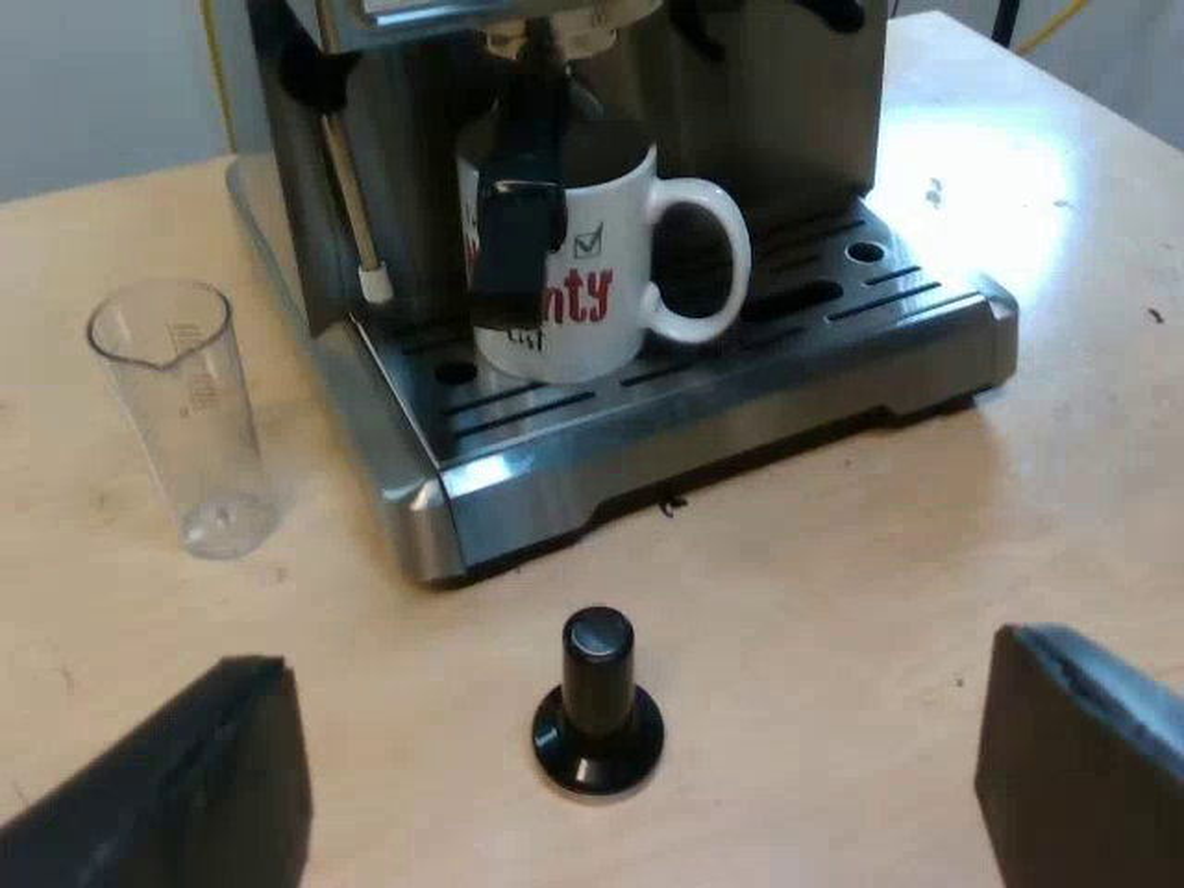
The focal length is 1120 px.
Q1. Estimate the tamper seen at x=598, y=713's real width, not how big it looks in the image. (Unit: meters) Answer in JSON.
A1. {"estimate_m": 0.042}

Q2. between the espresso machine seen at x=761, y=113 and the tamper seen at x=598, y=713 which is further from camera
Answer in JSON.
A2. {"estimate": "espresso machine"}

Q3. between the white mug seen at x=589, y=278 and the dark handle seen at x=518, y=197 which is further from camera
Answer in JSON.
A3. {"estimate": "white mug"}

